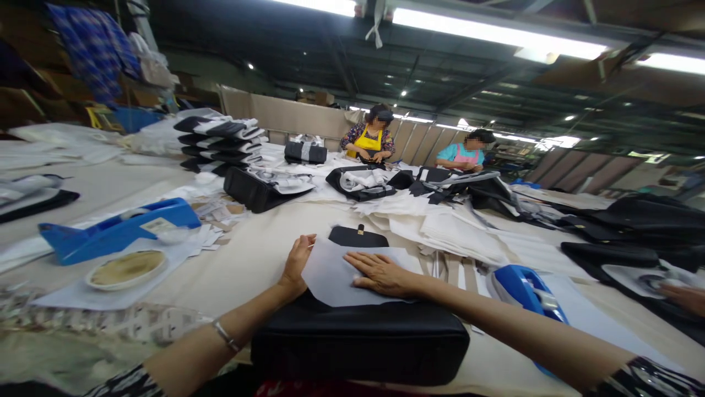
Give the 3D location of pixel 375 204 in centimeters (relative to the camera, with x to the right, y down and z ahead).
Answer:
(8.2, 3.9, 63.8)

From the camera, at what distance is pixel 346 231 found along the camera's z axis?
56.2 cm

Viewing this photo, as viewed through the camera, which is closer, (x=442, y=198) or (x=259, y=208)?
(x=259, y=208)

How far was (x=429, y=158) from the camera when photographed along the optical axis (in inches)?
128.26

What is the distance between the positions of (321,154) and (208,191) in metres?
0.686

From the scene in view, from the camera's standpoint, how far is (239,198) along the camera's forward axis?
0.622 metres

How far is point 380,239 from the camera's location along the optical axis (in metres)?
0.561

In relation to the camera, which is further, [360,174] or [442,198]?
[442,198]

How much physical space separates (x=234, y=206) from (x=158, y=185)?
36.3 centimetres

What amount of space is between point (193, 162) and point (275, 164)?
384mm

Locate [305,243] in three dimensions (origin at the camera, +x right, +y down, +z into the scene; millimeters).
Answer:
(-98, 124, 345)

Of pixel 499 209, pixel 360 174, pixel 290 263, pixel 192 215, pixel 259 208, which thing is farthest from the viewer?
pixel 499 209

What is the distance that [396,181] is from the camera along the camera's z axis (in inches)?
36.98

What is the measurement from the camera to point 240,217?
544 mm

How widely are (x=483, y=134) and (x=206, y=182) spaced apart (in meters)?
2.128

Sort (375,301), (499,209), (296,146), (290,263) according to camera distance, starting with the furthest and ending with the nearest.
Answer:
1. (296,146)
2. (499,209)
3. (290,263)
4. (375,301)

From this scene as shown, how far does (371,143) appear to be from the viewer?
5.333 feet

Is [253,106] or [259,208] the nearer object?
[259,208]

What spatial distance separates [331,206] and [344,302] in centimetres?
45.0

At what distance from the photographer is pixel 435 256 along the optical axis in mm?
526

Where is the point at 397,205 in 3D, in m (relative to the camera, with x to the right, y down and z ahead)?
(0.159, 0.042, 0.619)

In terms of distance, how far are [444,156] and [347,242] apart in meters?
1.824

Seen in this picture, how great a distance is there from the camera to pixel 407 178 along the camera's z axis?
3.133ft
